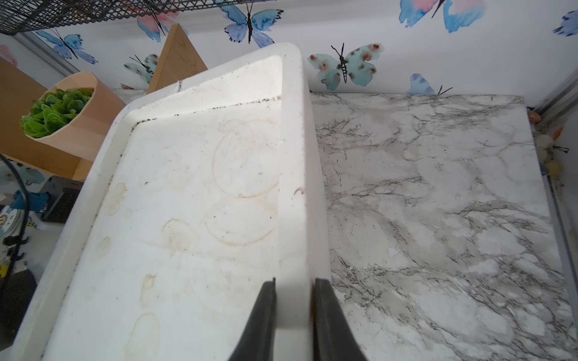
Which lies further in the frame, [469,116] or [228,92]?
[469,116]

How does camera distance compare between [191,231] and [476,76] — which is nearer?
[191,231]

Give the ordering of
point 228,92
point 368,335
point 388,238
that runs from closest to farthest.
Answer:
1. point 228,92
2. point 368,335
3. point 388,238

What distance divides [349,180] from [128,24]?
58.9 centimetres

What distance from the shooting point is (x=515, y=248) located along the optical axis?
0.950 feet

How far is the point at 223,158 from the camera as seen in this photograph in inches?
5.76

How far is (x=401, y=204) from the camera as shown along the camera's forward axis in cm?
34.6

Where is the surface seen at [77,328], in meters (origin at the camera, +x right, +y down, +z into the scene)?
(-0.137, 0.090, 0.130)

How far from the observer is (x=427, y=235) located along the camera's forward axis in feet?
1.048

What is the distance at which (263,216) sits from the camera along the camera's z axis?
0.121 metres

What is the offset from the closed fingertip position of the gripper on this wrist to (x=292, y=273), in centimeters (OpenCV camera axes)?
(-0.4, -1.6, -1.3)

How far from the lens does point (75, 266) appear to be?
0.490 ft

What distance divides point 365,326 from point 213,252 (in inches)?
10.99

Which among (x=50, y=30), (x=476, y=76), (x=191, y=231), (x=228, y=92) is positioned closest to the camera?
(x=191, y=231)

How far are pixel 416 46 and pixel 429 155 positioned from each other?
0.591 feet

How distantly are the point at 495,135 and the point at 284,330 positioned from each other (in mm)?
475

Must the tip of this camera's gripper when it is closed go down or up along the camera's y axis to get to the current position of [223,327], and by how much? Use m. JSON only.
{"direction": "down", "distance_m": 0.021}

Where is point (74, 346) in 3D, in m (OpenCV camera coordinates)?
(-0.135, 0.098, 0.127)

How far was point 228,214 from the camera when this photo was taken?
12.9 centimetres

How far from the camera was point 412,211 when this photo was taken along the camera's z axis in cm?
33.7

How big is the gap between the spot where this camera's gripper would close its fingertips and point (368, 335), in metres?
0.271

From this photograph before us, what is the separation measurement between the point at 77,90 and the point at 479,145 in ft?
2.288

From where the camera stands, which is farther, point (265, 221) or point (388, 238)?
point (388, 238)

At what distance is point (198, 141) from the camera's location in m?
0.160

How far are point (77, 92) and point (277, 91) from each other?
40.1cm

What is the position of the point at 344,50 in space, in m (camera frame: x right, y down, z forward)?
(0.108, -0.234, 0.396)

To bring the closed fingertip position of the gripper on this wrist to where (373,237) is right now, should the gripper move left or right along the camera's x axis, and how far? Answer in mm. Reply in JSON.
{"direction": "right", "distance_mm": 134}
